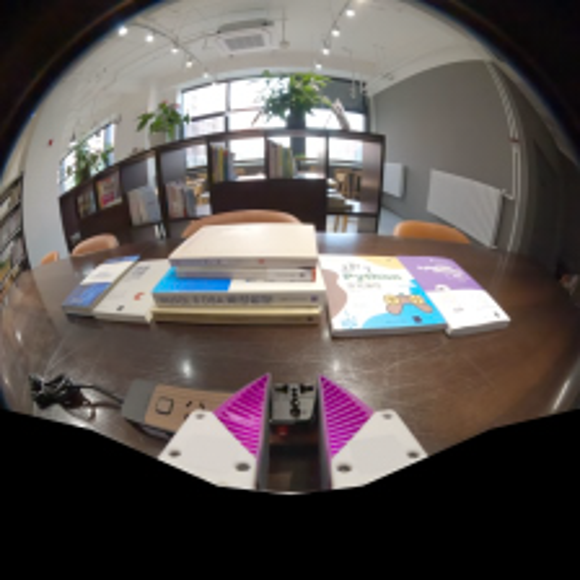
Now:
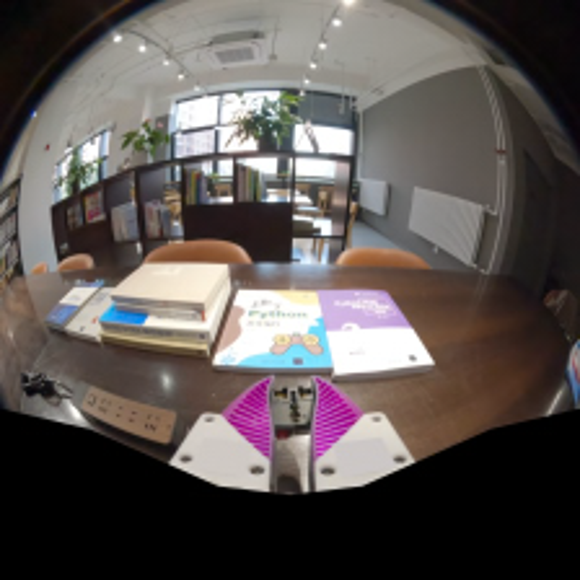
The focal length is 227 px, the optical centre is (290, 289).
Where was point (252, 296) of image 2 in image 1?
[337, 260]
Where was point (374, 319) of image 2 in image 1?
[456, 282]
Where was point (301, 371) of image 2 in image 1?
[421, 330]
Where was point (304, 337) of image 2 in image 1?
[409, 297]
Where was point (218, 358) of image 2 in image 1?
[337, 322]
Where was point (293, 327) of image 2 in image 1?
[395, 288]
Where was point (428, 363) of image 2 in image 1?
[506, 319]
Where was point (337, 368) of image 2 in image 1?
[452, 324]
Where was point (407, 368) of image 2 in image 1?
[496, 323]
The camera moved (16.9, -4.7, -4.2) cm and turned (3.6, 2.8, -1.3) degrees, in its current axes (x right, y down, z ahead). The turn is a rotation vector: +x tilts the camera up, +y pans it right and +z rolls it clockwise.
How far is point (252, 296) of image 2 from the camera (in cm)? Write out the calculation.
Same point in image 1: (337, 260)
Lens distortion: small
Without the rotation = (337, 260) rotated by (-3.6, -2.8, 1.3) degrees = (326, 276)
Shift in x = 326 - 252 = 74 px
Pixels from centre = 326 - 290 = 36 px
Depth = (focal length × move right - pixels from centre × move ahead) / shift = (227 × 16.9 - 36 × (-4.2)) / 74 = (3836.3 - (-151.2)) / 74 = 3987.5 / 74 = 53.9 cm
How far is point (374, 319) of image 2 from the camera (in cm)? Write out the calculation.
Same point in image 1: (456, 282)
Lens distortion: too large to triangulate
Estimated depth ≈ 46.5 cm
